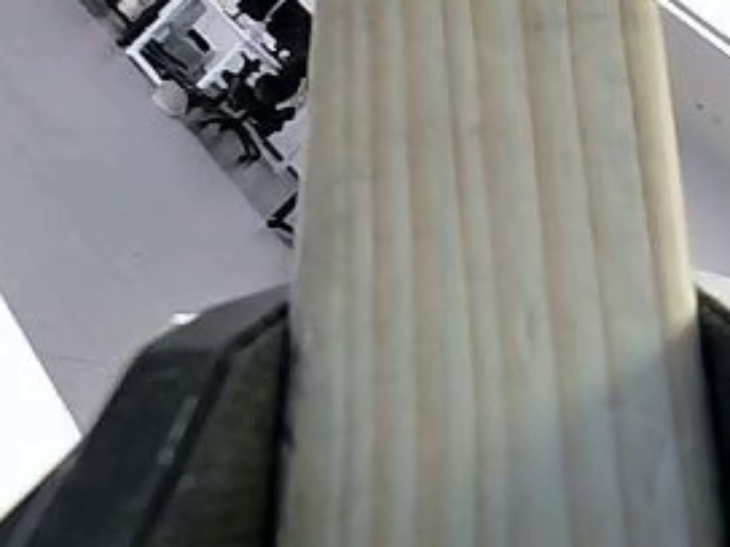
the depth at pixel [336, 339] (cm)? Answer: 8.3 cm
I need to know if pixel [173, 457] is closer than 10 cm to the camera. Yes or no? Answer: yes
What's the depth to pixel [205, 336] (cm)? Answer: 8.0 cm
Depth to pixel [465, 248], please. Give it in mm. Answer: 82 mm
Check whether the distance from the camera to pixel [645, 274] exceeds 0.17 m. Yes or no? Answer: no
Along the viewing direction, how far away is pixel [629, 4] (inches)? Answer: 3.4 in
